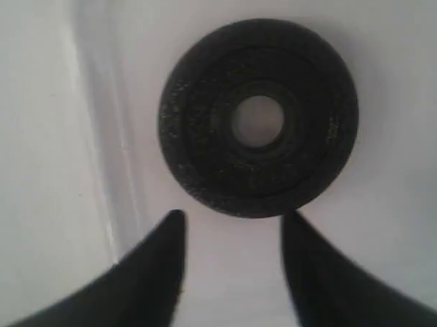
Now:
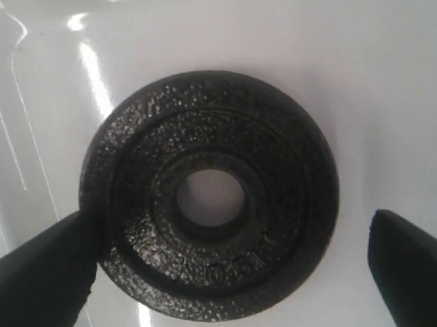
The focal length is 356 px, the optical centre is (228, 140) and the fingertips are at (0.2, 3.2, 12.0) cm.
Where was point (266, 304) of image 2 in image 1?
[299, 203]
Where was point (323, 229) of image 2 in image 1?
[345, 147]
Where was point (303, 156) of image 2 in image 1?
[333, 86]
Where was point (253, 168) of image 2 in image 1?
[294, 96]
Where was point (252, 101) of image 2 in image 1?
[298, 43]
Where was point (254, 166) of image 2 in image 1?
[295, 94]
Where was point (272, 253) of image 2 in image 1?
[303, 165]
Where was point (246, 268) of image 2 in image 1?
[281, 176]
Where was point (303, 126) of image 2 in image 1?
[336, 62]
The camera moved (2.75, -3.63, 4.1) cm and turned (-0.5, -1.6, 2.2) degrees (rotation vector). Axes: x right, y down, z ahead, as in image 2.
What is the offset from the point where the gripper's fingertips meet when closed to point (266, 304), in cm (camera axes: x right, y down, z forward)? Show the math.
Match in image 1: (299, 203)
Lens distortion: small
Corrected for the turn = (299, 203) rotated by (0.5, 1.6, -2.2) degrees = (312, 197)
Disparity in y = 197 - 304 = -107 px
Pixels from centre = 197 - 140 = 57 px
Depth = (focal length * move down - pixels from centre * move ahead) / disparity = (356 * (-3.63) - 57 * 4.1) / (-107) = (-1292.28 - 233.7) / (-107) = -1525.98 / (-107) = 14.3 cm
Right of the camera = (x - centre x) * depth / focal length = (266 - 228) * 14.3 / 356 = 1.5 cm
Down from the camera = (y - centre y) * depth / focal length = (304 - 140) * 14.3 / 356 = 6.6 cm
From the fingertips = (right, down, depth) - fingertips = (1.5, 6.6, 14.3) - (0.2, 3.2, 12.0) = (1.3, 3.4, 2.3) cm
Between the fingers? no
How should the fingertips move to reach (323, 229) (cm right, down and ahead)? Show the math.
Match in image 1: (345, 147)
Lens distortion: small
Corrected for the turn = (345, 147) rotated by (0.5, 1.6, -2.2) degrees = (356, 139)
Disparity in y = 139 - 229 = -90 px
Pixels from centre = 139 - 140 = -1 px
Depth = (focal length * move down - pixels from centre * move ahead) / disparity = (356 * (-3.63) - (-1) * 4.1) / (-90) = (-1292.28 - (-4.1)) / (-90) = -1288.18 / (-90) = 14.3 cm
Right of the camera = (x - centre x) * depth / focal length = (323 - 228) * 14.3 / 356 = 3.8 cm
Down from the camera = (y - centre y) * depth / focal length = (229 - 140) * 14.3 / 356 = 3.6 cm
From the fingertips = (right, down, depth) - fingertips = (3.8, 3.6, 14.3) - (0.2, 3.2, 12.0) = (3.6, 0.4, 2.3) cm
Between the fingers? no
